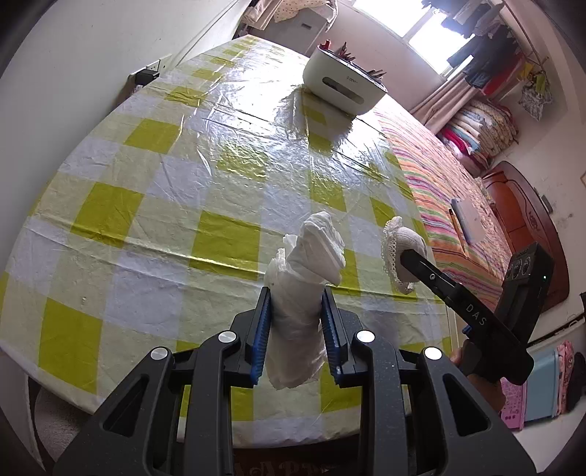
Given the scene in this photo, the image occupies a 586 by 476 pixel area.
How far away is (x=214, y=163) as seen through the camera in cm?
22.1

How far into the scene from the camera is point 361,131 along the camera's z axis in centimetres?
49.1

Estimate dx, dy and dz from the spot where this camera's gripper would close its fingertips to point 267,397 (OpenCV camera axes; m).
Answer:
(-0.020, 0.081, 0.005)

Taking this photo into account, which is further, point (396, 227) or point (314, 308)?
point (396, 227)

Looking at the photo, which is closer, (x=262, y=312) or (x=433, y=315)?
(x=262, y=312)

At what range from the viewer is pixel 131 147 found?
0.580 feet

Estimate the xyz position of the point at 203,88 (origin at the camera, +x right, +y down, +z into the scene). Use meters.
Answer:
(-0.148, -0.249, 0.286)

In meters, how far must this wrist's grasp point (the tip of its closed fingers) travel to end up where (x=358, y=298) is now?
0.118

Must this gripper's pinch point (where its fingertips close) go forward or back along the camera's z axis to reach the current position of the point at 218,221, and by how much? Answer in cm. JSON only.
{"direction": "forward", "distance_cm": 6.0}

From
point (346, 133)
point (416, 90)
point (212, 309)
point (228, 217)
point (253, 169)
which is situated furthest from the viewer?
point (416, 90)

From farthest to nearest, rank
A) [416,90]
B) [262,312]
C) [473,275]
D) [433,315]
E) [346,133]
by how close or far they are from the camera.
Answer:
1. [416,90]
2. [473,275]
3. [346,133]
4. [433,315]
5. [262,312]

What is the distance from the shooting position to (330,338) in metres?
0.083

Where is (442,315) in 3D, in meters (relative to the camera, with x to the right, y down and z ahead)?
(0.239, 0.120, 0.292)

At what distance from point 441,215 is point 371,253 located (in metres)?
0.361

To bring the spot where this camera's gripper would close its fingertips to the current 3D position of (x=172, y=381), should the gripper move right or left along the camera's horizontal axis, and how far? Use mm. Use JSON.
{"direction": "left", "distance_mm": 43}

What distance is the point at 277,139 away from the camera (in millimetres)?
298

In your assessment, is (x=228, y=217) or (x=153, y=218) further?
(x=228, y=217)

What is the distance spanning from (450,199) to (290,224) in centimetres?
64.9

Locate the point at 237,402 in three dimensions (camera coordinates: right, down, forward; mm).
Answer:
(-39, 114, 125)

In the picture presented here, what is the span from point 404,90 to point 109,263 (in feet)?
10.330

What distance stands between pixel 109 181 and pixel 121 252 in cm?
7.6

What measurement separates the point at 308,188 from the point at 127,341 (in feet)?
0.815

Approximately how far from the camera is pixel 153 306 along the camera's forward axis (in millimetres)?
131

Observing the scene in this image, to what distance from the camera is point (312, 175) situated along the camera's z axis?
292mm

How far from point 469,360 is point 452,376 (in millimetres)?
152

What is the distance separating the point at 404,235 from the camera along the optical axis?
201 mm

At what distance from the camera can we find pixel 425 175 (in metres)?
0.571
